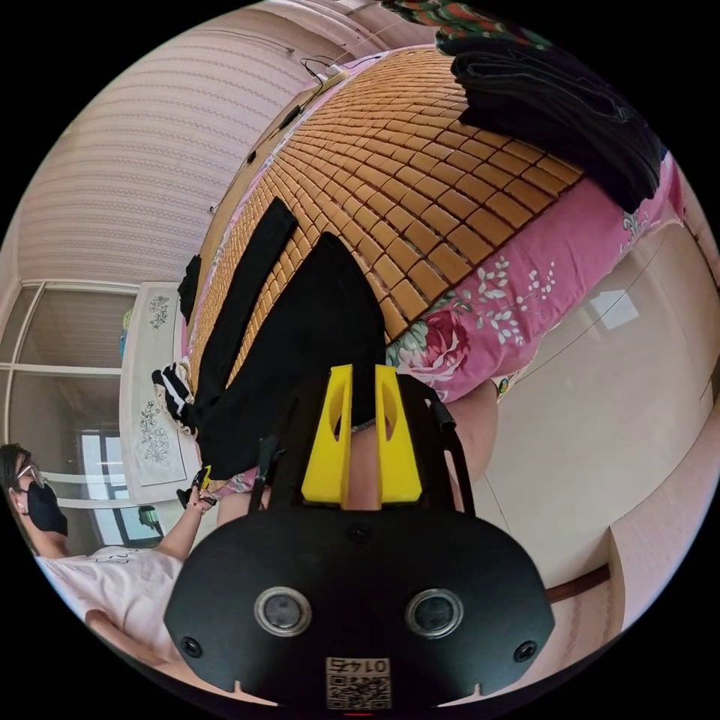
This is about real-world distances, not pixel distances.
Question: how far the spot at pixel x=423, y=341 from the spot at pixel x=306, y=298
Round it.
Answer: 17 cm

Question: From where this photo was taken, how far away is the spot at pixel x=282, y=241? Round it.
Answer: 32 cm

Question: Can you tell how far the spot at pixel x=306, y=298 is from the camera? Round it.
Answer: 27 cm

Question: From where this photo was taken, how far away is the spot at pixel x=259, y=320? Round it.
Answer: 37 cm

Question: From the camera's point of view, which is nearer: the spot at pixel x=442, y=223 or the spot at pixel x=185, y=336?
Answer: The spot at pixel x=442, y=223

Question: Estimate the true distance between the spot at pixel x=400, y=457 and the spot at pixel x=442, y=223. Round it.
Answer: 19 cm

